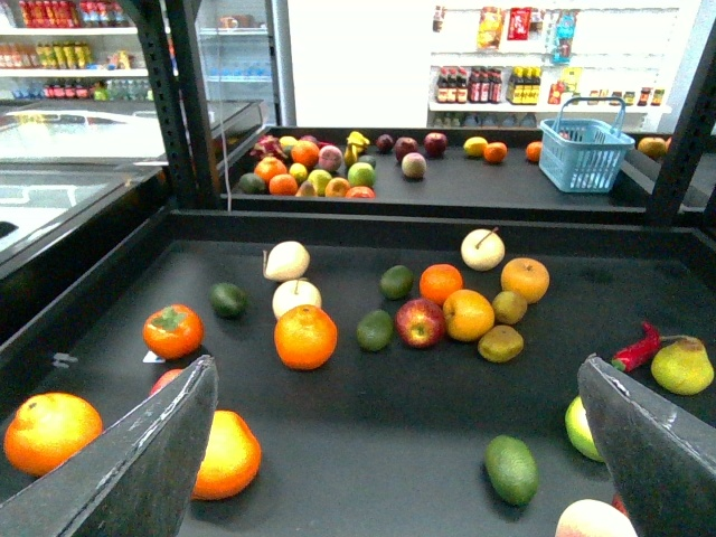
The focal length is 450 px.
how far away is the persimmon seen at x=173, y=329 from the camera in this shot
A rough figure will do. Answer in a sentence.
Along the camera's viewing axis, the persimmon seen at x=173, y=329 is 0.68 metres out.
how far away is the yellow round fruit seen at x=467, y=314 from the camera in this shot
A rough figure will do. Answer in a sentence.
Along the camera's viewing axis, the yellow round fruit seen at x=467, y=314 is 0.72 metres out.
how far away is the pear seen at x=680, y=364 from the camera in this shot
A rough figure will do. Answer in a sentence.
Along the camera's viewing axis, the pear seen at x=680, y=364 is 0.62 metres out.
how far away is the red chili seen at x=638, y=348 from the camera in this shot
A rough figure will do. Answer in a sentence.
Along the camera's viewing axis, the red chili seen at x=638, y=348 is 0.69 metres out.
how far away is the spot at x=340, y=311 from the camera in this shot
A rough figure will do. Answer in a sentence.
Along the camera's viewing axis, the spot at x=340, y=311 is 0.82 metres out.
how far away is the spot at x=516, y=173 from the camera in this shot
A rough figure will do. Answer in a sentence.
Along the camera's viewing axis, the spot at x=516, y=173 is 1.55 metres out.
